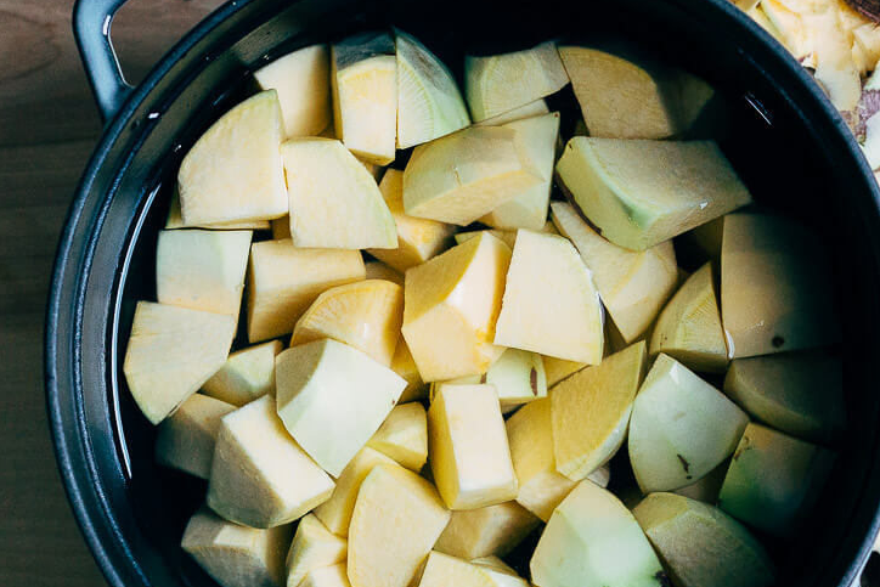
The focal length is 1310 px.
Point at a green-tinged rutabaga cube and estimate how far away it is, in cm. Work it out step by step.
Location: (649, 186)
Opposite edges: (557, 175), (749, 193)
Size in the image = √((749 - 557)² + (193 - 175)²) = 193 px
Physical size ≈ 5.7 cm
Distance = focal length × physical size / size in the image = 1310 × 5.7 / 193 = 38.7 cm
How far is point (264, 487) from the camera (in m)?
0.374
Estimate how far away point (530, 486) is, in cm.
39.5
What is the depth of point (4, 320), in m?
0.451
